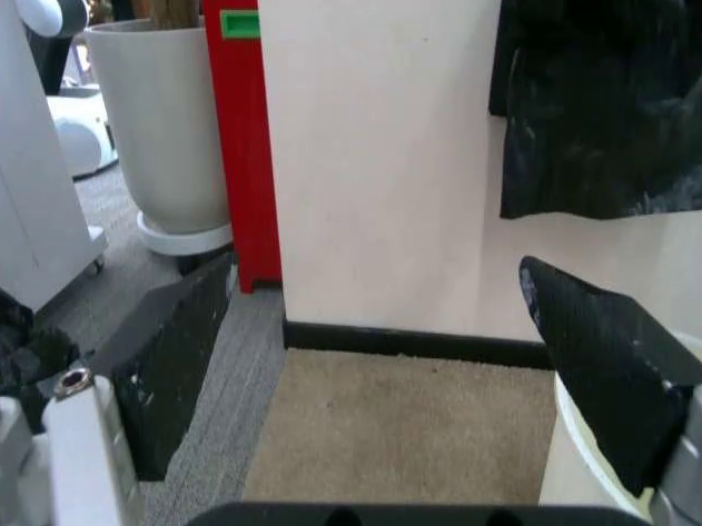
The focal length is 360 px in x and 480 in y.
<question>Is it more than 2000 mm from the camera to the plant pot at pixel column 161, row 120?</question>
<answer>no</answer>
<question>Do you think the hanging garbage bag at pixel column 600, row 102 or the point at column 95, row 184 is closer to the camera?</question>
<answer>the hanging garbage bag at pixel column 600, row 102</answer>
<question>Could you work out the distance between the plant pot at pixel column 161, row 120 and the point at column 215, row 39? I need it in mm.</question>
<answer>around 217 mm</answer>
<question>is the point at column 531, row 40 behind the point at column 51, row 191 depth-wise</question>
<answer>no</answer>
